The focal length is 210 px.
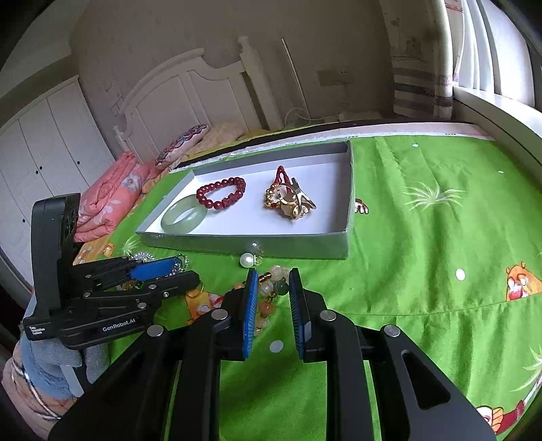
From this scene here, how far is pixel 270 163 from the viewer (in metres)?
0.312

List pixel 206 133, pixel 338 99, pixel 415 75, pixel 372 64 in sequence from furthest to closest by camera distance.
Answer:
pixel 206 133 > pixel 338 99 > pixel 372 64 > pixel 415 75

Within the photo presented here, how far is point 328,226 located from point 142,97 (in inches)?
65.61

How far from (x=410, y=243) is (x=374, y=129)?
286mm

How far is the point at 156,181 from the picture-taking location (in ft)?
3.297

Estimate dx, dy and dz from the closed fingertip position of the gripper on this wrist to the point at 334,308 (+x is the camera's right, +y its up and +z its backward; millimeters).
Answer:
(42, -23, -4)

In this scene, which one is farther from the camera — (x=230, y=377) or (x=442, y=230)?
(x=442, y=230)

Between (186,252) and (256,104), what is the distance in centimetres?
103.2

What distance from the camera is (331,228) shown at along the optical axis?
18.8cm

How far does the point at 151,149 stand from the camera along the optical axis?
4.810 ft

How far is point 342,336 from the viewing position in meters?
0.061

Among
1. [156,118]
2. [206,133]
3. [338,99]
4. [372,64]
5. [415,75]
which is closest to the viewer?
[415,75]

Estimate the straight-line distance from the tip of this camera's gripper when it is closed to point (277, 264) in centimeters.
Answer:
5.2

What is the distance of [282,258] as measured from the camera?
18.4 cm

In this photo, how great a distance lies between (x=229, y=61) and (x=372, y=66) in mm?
736

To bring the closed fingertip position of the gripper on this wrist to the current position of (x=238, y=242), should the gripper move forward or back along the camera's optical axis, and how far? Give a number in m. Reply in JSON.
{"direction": "forward", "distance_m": 0.056}

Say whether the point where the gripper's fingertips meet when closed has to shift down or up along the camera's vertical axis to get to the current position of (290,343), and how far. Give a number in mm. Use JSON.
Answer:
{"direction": "down", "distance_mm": 44}

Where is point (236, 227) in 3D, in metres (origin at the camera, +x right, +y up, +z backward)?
(-0.042, -0.004, -0.239)

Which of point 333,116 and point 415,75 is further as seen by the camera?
point 333,116

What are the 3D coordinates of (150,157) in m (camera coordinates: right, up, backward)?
(-1.079, 0.588, -1.537)

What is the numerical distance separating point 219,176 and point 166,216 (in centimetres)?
12.0

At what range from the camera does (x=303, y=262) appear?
0.568ft

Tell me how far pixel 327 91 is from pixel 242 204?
3.029ft

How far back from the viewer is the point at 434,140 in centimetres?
24.9

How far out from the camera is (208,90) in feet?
3.275

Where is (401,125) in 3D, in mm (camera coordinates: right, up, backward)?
(252, 194, -319)

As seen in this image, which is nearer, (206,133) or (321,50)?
(321,50)
